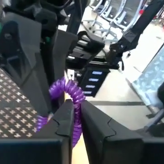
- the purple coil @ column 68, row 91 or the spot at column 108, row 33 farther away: spot at column 108, row 33
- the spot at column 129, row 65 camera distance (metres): 3.03
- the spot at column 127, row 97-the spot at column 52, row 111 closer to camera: spot at column 52, row 111
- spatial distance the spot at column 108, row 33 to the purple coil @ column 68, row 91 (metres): 3.90
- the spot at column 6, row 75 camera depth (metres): 0.26
